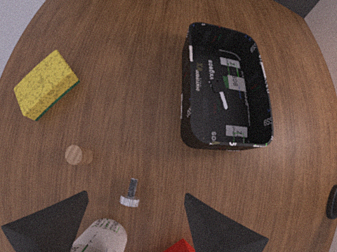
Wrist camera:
Say the depth of the point at (286, 6). Report lengths in m.
About 0.363 m
Guess how far the cylinder at (78, 155) is from the lens. Report lengths in m.
About 0.160 m
Work out how far the bin at (240, 94) is from the camera's viewpoint. Report lengths in m.
About 0.240 m
So which is further, the key at (219, 89) or the sponge at (45, 86)?
The key
What's the difference between how far the point at (263, 193) is and how far the bolt at (131, 196) is from the camera? Report lengths in m.
About 0.034 m
